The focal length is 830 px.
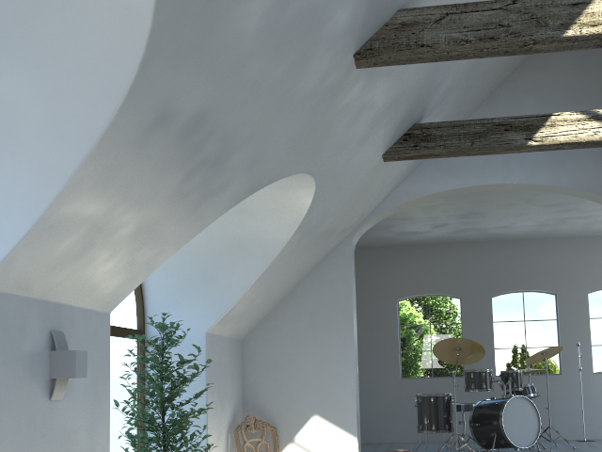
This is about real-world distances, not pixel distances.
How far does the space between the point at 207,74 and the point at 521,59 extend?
469 cm

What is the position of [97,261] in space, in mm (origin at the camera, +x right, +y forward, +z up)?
(-967, 3979, -169)

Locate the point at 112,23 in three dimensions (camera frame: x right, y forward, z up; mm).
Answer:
(-641, 2901, 687)

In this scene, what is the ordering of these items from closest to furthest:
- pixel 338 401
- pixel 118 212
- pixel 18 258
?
pixel 18 258 → pixel 118 212 → pixel 338 401

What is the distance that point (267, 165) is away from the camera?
15.5 feet

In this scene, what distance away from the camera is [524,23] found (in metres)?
4.31

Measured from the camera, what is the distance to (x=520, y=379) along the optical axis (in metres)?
10.2

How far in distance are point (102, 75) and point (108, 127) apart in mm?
205

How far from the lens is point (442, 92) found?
20.7 ft

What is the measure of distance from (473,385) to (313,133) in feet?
19.4

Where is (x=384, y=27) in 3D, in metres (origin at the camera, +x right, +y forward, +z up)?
(0.44, 4.43, 1.03)

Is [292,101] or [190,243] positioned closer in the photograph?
[292,101]

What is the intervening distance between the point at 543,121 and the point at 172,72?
3743 millimetres

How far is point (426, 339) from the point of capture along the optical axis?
40.8 ft

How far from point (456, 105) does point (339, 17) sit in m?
3.16

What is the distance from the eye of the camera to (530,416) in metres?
9.83

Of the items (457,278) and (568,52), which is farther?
(457,278)

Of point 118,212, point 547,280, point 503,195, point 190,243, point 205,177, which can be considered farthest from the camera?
point 547,280

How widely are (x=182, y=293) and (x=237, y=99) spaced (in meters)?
2.94

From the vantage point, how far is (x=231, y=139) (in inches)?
161

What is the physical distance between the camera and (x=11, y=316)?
3.56 m

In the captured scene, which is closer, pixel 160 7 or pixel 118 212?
pixel 160 7

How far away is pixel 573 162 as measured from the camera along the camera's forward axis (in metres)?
7.34
